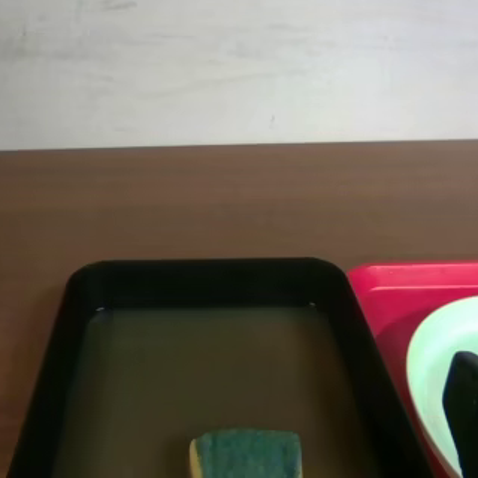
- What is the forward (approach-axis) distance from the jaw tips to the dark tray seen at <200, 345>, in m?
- About 0.181 m
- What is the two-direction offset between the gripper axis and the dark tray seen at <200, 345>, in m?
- Left: 0.006 m, down: 0.152 m
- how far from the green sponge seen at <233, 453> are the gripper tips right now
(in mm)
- About 155 mm
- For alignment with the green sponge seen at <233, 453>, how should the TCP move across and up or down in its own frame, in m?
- Right: 0.012 m, down: 0.130 m
